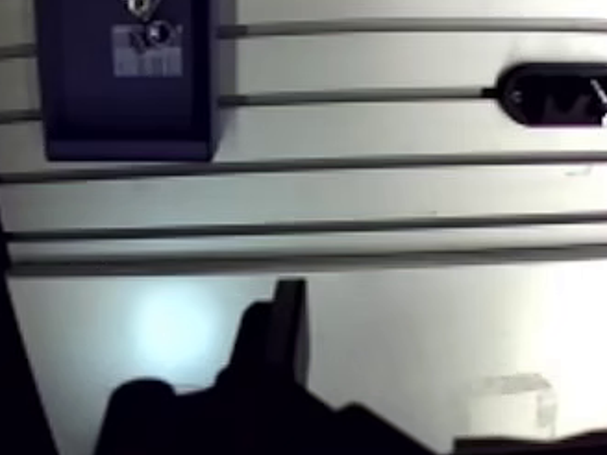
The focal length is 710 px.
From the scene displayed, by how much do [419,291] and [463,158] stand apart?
10.8cm

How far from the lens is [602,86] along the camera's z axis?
46.8 cm

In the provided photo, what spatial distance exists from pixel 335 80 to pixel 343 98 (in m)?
0.02

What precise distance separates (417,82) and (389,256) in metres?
0.14

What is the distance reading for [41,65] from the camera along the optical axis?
0.46 m

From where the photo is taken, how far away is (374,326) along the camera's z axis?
0.56 m

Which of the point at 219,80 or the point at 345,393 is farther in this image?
the point at 345,393

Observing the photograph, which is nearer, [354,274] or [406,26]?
[406,26]

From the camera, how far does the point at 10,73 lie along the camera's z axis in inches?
19.56

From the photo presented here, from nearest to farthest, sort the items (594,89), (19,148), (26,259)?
1. (594,89)
2. (19,148)
3. (26,259)

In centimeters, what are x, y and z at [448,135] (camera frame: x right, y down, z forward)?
(10.4, -6.6, 50.3)

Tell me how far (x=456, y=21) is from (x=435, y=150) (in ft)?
0.31

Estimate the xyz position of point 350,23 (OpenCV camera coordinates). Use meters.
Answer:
(0.032, -0.142, 0.479)

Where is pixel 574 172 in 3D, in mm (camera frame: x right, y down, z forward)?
(204, -41, 509)

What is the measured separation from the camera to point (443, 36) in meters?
0.47

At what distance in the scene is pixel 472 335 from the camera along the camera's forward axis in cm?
56.1

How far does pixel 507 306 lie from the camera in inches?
21.61

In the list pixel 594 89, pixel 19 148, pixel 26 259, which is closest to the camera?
pixel 594 89

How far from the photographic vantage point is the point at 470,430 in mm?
602

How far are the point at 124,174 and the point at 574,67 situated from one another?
34.1 centimetres

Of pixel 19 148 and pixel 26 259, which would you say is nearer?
pixel 19 148

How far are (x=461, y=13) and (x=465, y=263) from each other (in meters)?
0.19

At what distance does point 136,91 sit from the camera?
1.612 feet
